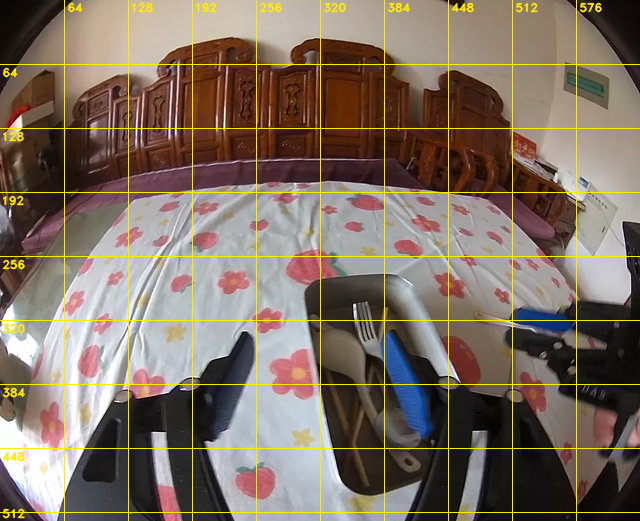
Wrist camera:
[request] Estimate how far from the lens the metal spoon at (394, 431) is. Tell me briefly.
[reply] 17.7 centimetres or so.
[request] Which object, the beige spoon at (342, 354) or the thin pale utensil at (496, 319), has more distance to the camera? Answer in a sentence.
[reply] The thin pale utensil, it's more distant.
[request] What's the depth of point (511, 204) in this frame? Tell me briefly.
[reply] About 94.4 centimetres.
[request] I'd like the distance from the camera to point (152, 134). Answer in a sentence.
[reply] That's 90.9 centimetres.
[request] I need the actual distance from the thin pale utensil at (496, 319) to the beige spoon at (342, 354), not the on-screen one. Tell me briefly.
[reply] roughly 25.0 centimetres
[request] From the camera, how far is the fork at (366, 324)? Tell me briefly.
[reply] 24.2 centimetres from the camera.
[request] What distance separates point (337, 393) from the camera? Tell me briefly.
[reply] 21.9 centimetres from the camera.
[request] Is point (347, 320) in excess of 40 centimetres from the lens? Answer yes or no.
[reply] No.
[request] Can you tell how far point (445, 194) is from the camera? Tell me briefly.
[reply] Roughly 62.8 centimetres.
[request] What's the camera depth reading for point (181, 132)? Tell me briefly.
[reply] 94.5 centimetres, roughly.
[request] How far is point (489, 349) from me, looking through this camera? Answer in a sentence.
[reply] The depth is 25.8 centimetres.
